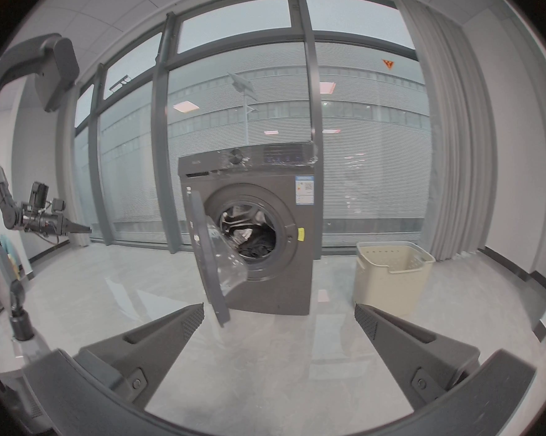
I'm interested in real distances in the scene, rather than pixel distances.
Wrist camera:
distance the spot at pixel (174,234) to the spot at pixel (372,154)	2020mm
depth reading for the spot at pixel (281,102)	1179mm
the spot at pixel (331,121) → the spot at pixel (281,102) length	442mm
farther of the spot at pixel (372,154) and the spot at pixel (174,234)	The spot at pixel (174,234)
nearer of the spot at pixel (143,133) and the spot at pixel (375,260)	The spot at pixel (375,260)
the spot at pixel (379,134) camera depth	1084mm
